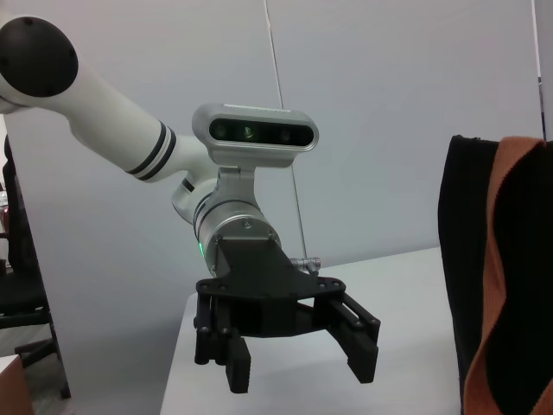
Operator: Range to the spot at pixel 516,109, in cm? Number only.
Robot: 83.6
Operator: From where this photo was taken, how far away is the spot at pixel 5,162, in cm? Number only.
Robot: 224.2
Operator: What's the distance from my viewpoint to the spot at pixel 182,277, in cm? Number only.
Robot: 81.8
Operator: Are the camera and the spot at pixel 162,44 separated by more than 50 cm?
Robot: Yes
